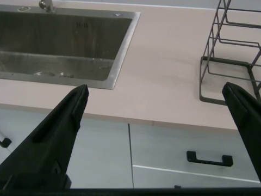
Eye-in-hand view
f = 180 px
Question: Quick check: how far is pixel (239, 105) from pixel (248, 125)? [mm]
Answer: 13 mm.

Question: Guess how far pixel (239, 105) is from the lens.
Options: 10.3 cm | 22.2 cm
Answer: 10.3 cm

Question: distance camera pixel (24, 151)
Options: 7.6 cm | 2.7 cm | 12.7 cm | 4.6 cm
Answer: 7.6 cm

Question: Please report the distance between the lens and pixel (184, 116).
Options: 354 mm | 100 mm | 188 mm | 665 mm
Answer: 354 mm

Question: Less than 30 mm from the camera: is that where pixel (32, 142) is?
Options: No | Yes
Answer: No

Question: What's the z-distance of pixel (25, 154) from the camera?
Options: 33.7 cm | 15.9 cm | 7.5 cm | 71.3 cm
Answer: 7.5 cm

